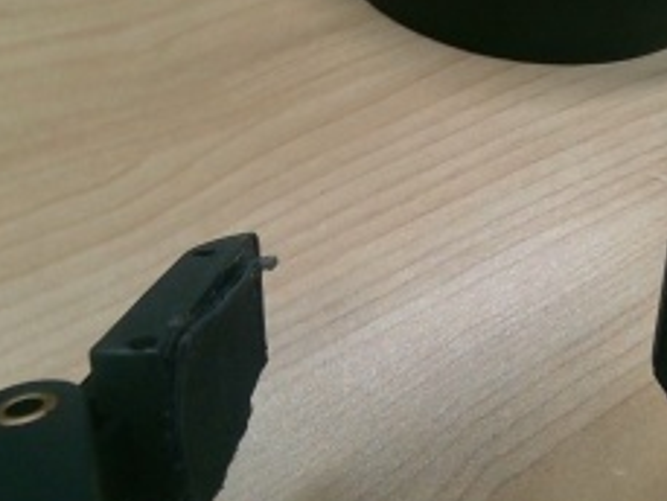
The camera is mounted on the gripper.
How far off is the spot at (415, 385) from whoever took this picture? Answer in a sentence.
The distance between the camera and the spot at (415, 385) comes out to 13.5 cm.
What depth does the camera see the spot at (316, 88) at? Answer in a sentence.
Relative to the camera, the spot at (316, 88) sits at a depth of 19.3 cm.
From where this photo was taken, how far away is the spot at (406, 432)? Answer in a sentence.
The picture puts the spot at (406, 432) at a depth of 12.9 cm.
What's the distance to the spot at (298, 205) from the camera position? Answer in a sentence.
From the viewpoint of this photo, the spot at (298, 205) is 16.6 cm away.
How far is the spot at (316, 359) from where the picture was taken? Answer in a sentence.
The distance between the camera and the spot at (316, 359) comes out to 14.0 cm.
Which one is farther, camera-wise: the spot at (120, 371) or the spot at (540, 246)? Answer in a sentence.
Checking the spot at (120, 371) against the spot at (540, 246), the farther from the camera turns out to be the spot at (540, 246).
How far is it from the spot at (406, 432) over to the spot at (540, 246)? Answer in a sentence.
distance from the spot at (406, 432) to the spot at (540, 246) is roughly 5.9 cm
